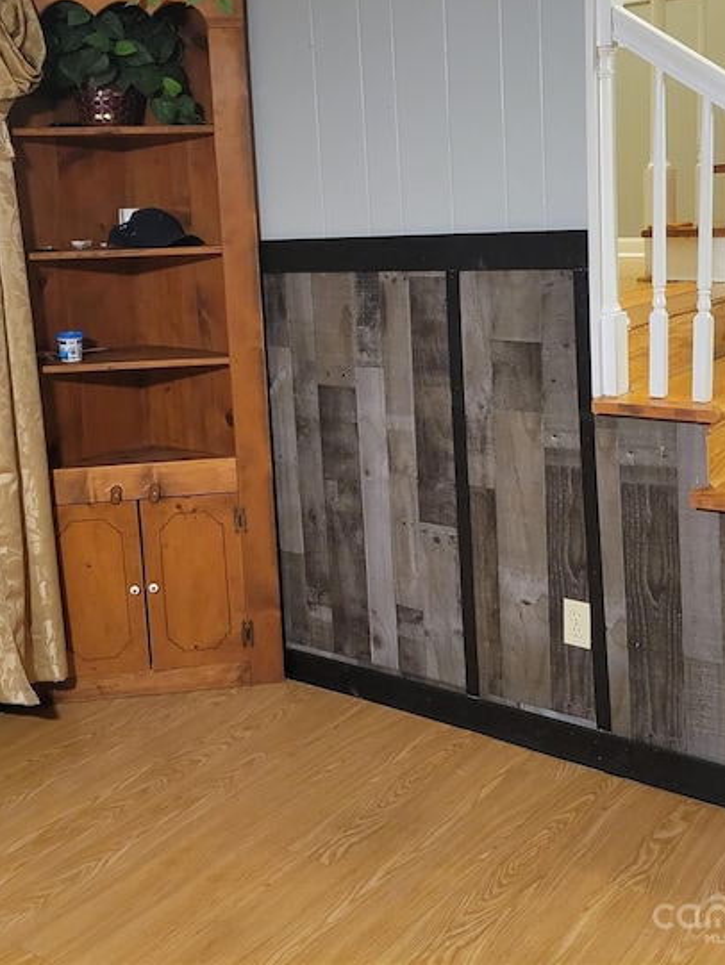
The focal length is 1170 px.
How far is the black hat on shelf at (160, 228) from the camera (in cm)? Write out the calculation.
Edge pixels: (107, 240), (202, 240)
Real size ≈ 26.2 cm
Size in the image = 202 - 107 = 95 px
Depth = focal length × real size / size in the image = 1170 × 26.2 / 95 = 322.7 cm
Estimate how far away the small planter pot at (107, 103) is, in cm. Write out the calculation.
Edge pixels: (78, 104), (145, 108)
Real size ≈ 18.3 cm
Size in the image = √((145 - 78)² + (108 - 104)²) = 67 px
Depth = focal length × real size / size in the image = 1170 × 18.3 / 67 = 319.6 cm
